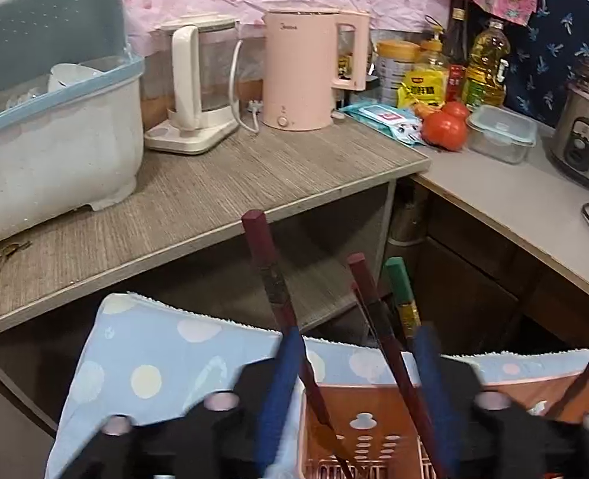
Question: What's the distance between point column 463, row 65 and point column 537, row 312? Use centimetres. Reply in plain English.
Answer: Going straight from point column 463, row 65 to point column 537, row 312 covers 64.2 cm.

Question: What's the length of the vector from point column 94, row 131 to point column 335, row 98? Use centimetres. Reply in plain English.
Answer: The distance from point column 94, row 131 to point column 335, row 98 is 45.2 cm.

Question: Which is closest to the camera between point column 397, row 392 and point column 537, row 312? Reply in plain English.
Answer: Of point column 397, row 392 and point column 537, row 312, nearest the camera position is point column 397, row 392.

